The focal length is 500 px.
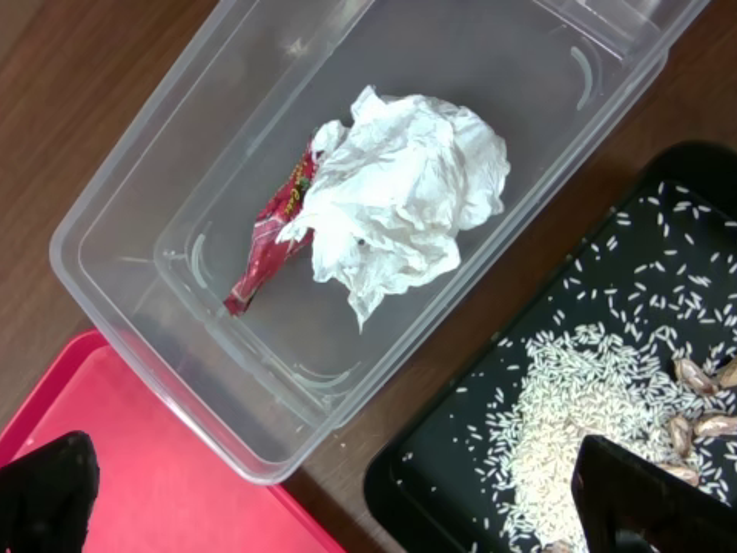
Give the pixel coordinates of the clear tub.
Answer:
[140,231]

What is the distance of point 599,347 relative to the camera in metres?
0.302

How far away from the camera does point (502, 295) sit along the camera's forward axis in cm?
31.8

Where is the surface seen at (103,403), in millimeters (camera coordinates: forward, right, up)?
(363, -201, -96)

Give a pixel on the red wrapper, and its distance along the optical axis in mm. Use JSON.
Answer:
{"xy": [266, 252], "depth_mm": 326}

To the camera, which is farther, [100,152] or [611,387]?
[100,152]

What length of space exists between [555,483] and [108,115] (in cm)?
41.3

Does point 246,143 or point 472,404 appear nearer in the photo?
point 472,404

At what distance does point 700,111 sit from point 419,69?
0.168m

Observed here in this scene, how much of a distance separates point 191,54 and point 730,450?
1.185 feet

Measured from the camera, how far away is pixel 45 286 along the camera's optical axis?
384 mm

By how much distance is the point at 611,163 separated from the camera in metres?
0.310

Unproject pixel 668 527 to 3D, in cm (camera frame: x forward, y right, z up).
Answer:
(7.2, 4.2, -3.5)

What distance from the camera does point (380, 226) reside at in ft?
0.985

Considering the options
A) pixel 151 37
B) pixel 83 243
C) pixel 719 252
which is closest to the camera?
pixel 83 243

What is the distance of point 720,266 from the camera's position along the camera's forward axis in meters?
0.294

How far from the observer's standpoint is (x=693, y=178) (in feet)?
0.963

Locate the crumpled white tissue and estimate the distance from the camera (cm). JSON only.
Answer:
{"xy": [403, 200], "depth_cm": 29.6}

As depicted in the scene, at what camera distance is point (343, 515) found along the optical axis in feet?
1.074

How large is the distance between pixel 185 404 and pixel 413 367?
0.479 ft
